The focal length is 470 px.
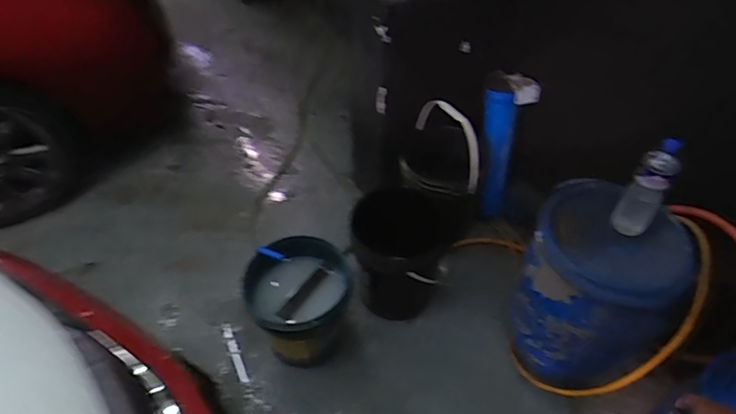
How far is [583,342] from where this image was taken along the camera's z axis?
3.924 ft

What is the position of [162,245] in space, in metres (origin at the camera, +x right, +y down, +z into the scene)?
(-0.845, 0.161, 1.981)

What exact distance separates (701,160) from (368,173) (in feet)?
3.941

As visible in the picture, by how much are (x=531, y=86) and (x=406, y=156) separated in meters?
0.514

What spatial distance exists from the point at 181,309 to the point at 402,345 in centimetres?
74.7

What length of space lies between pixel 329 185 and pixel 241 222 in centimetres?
42.6

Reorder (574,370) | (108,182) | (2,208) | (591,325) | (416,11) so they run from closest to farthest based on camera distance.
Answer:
1. (591,325)
2. (574,370)
3. (416,11)
4. (2,208)
5. (108,182)

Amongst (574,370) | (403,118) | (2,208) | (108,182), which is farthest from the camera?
(108,182)

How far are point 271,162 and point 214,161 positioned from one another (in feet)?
0.811

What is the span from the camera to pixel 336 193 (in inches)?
84.27

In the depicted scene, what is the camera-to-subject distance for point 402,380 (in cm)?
151.8

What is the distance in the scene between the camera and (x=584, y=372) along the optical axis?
1.292 m

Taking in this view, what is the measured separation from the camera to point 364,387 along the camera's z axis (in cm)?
150.9

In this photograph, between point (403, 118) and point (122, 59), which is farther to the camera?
point (122, 59)

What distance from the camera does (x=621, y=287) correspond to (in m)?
1.064

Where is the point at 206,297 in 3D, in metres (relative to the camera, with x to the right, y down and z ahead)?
(-0.538, 0.303, 1.589)

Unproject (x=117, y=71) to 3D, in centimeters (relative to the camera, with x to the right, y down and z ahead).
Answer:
(-107.0, -57.7, 208.3)

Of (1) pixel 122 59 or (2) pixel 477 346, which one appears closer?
(2) pixel 477 346

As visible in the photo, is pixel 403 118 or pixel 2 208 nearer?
pixel 403 118

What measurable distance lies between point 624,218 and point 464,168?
0.737m

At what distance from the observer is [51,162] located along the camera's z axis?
2.024 metres

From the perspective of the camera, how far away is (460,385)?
4.930 feet

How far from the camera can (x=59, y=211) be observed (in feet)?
6.785
